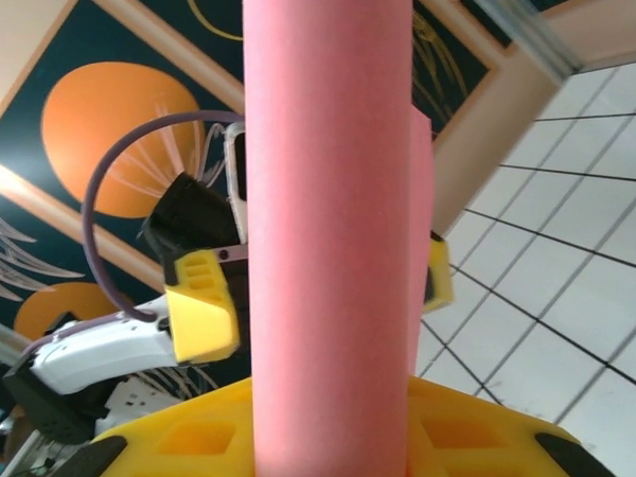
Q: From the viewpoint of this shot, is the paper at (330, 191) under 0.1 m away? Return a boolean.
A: true
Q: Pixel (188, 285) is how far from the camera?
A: 0.187 m
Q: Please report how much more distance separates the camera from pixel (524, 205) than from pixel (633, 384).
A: 0.271 m
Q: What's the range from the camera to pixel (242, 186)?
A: 0.258 m
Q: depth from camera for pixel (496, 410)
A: 0.069 m
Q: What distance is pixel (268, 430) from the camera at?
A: 0.056 m
